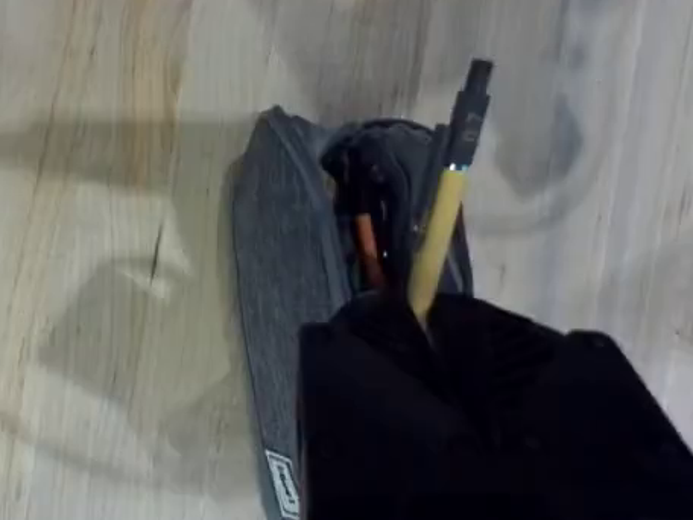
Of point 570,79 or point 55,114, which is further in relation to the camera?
point 570,79

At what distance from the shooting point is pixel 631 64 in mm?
381

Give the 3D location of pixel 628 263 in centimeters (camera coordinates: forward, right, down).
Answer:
(38.7, 18.4, 0.3)

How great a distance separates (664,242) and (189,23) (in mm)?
334

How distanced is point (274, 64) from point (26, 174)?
14.6 cm

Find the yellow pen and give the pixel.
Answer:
(441, 224)

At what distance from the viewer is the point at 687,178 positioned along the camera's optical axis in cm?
39.8

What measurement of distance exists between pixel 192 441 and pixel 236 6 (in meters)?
0.244

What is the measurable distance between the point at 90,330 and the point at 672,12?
16.39 inches

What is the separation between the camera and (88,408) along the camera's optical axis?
28.8cm

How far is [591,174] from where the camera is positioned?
14.78 inches

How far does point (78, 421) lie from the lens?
286mm

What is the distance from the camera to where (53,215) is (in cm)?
27.8

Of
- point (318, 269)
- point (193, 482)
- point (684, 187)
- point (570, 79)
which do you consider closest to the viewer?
point (318, 269)

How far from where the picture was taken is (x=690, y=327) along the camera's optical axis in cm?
40.4

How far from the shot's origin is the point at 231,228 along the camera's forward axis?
303mm

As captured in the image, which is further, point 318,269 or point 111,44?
point 111,44

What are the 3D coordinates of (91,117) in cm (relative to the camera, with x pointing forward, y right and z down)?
(28.2, -13.5, -7.6)
